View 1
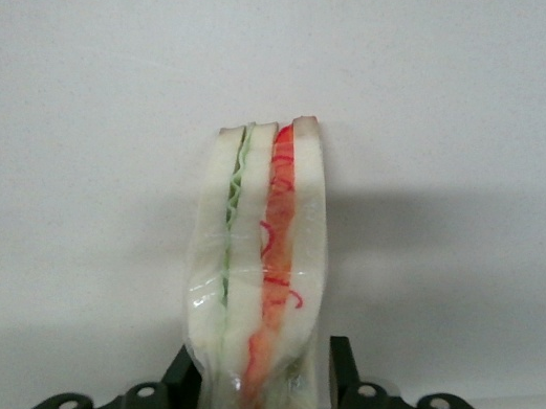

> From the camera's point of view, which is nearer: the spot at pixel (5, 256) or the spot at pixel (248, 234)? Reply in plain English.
Pretty sure it's the spot at pixel (248, 234).
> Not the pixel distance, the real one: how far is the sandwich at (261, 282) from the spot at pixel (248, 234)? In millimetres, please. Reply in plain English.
My estimate is 18 millimeters.
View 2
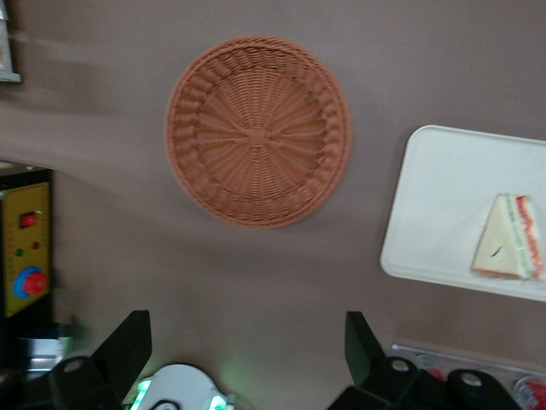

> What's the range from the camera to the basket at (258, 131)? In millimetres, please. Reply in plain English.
Roughly 549 millimeters.
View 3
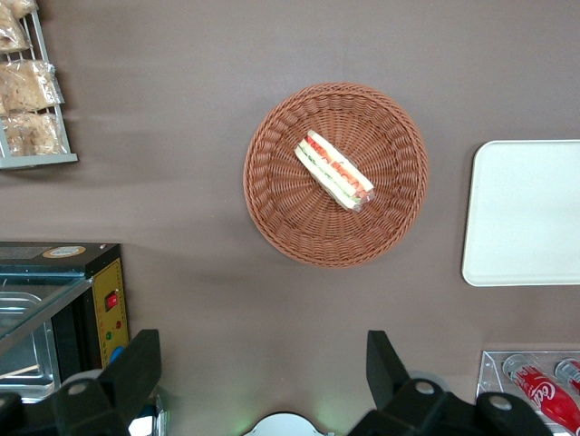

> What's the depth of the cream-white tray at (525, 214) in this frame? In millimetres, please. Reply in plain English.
Somewhere near 627 millimeters.
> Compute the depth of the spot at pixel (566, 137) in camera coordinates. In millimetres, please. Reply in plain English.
The spot at pixel (566, 137) sits about 598 millimeters away.
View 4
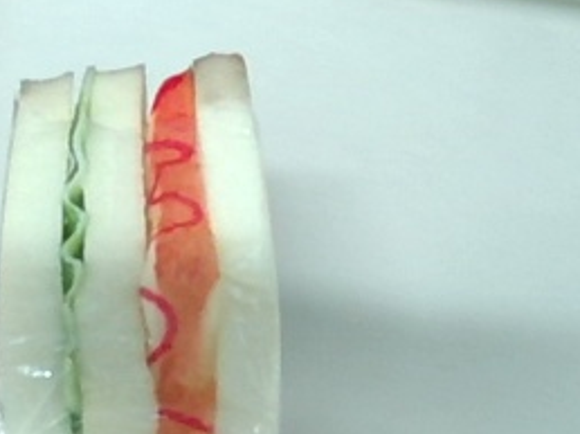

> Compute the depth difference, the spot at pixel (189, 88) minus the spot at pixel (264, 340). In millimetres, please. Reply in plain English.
26 millimeters, approximately.
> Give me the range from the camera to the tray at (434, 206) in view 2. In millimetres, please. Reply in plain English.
562 millimeters from the camera.
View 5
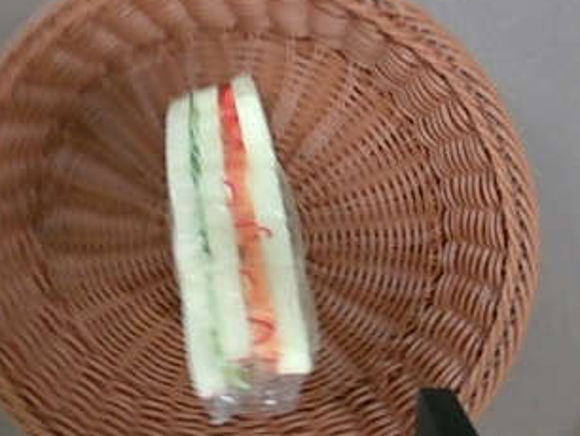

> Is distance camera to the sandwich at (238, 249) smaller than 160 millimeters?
nope
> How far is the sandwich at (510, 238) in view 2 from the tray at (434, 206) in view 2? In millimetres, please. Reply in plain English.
I'd say 142 millimeters.
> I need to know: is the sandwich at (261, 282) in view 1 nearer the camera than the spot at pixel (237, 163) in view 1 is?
yep
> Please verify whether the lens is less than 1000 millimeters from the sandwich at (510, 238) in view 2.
yep
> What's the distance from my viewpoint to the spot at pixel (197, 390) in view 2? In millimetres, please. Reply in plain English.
649 millimeters, roughly.
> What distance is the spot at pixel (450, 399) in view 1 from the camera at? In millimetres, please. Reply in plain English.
Close to 102 millimeters.
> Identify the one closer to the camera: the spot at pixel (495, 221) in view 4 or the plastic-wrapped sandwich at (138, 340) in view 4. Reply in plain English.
I'd say the plastic-wrapped sandwich at (138, 340) in view 4.
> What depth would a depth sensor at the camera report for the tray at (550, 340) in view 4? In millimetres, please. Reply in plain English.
About 320 millimeters.
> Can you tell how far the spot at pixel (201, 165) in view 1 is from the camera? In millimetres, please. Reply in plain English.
Maybe 195 millimeters.
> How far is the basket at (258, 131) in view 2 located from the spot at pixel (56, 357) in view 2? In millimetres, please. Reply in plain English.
Roughly 572 millimeters in a straight line.
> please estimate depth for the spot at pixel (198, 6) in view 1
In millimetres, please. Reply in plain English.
I'd say 183 millimeters.
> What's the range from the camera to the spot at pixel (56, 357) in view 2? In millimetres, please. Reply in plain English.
Roughly 628 millimeters from the viewpoint.
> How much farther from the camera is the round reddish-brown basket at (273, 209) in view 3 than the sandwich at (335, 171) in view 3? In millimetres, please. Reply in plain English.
Depth difference is 90 millimeters.
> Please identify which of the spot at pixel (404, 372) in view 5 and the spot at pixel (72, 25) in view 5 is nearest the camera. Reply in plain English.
Looks like the spot at pixel (72, 25) in view 5.
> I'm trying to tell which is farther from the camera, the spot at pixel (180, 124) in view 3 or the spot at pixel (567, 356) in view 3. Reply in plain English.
The spot at pixel (567, 356) in view 3 is further.
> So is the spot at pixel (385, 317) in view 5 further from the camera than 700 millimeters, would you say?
nope
